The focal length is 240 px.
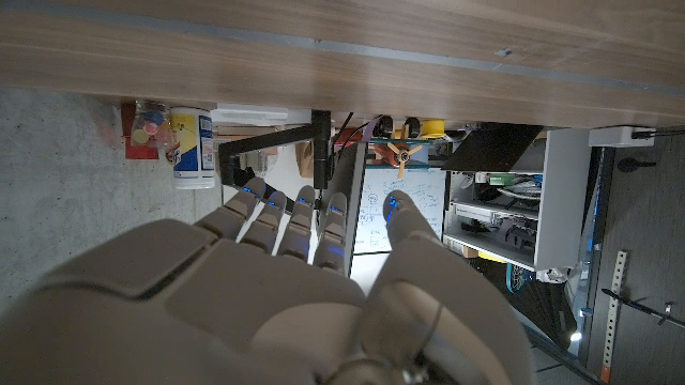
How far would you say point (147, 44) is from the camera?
235mm

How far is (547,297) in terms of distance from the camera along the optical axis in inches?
70.39

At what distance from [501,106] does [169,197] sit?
1.187 meters

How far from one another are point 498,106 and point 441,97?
13.6 cm

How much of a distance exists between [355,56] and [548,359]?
249.5cm

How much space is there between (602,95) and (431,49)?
1.188 ft

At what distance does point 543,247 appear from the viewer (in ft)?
5.367

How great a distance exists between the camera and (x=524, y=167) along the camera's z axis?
1.791 meters

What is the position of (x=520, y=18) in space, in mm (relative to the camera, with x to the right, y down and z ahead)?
(145, -131, 188)

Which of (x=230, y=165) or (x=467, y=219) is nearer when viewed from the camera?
(x=230, y=165)

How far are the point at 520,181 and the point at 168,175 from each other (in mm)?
2283

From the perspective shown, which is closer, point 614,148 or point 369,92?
point 369,92

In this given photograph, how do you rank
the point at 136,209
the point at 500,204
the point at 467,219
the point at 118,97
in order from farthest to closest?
1. the point at 467,219
2. the point at 500,204
3. the point at 136,209
4. the point at 118,97

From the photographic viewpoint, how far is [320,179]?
22.07 inches

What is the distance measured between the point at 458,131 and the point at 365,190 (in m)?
1.204

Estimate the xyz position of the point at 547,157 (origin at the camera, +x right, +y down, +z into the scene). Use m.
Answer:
(1.363, -0.243, 1.544)

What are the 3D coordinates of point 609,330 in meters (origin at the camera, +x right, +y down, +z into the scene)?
(1.704, 0.771, 1.490)

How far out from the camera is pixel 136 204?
762mm

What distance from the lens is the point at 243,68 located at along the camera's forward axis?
0.290 metres

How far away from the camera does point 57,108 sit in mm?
477

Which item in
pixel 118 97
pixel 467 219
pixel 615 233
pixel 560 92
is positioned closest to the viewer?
pixel 560 92

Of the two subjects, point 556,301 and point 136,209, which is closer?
point 136,209

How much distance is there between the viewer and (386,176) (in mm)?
2232
